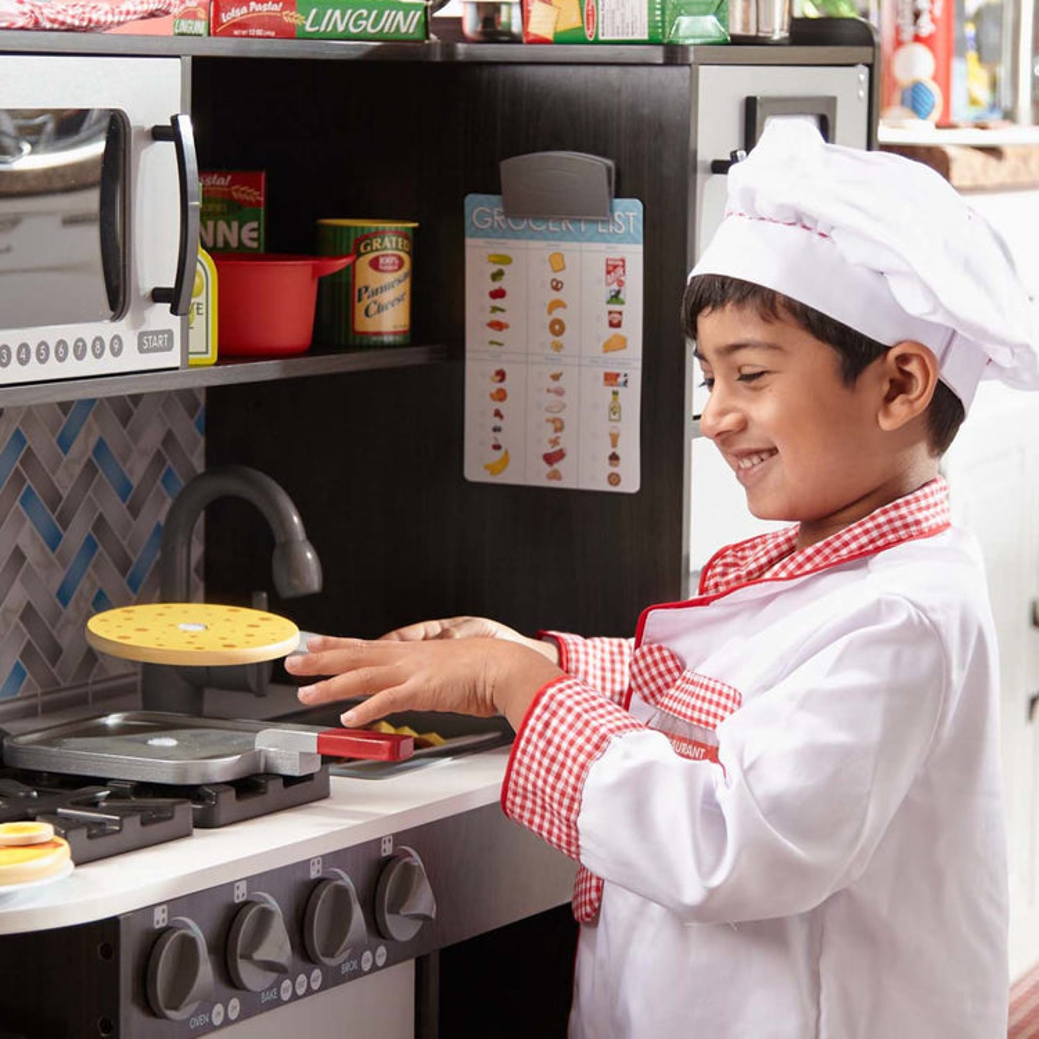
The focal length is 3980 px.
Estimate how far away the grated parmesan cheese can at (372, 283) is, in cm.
281.5
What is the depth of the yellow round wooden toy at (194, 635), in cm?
265.8
